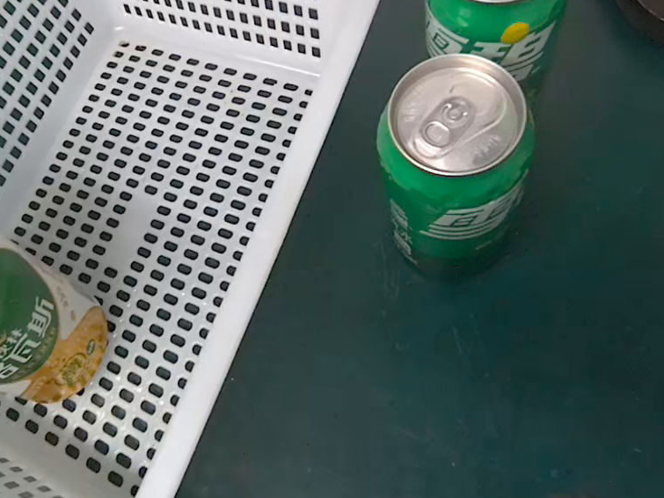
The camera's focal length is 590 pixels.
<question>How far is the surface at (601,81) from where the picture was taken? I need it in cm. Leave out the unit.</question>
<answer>38.7</answer>
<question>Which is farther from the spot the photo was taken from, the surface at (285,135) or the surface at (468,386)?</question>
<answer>surface at (285,135)</answer>
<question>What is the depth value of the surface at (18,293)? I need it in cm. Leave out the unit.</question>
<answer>26.4</answer>
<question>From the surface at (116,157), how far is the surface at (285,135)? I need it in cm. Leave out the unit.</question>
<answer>12.2</answer>
